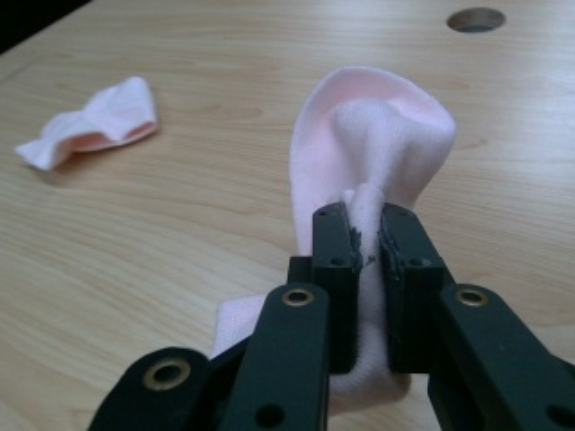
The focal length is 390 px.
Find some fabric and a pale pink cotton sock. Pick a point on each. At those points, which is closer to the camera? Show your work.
Fabric: pixel (115, 121), depth ≈ 30.3 cm
Pale pink cotton sock: pixel (374, 130), depth ≈ 12.5 cm
Comparison: 12.5 < 30.3
Closer to the camera: pale pink cotton sock
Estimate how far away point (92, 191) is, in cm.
27.8
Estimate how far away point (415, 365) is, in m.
0.082
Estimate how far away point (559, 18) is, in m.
0.307
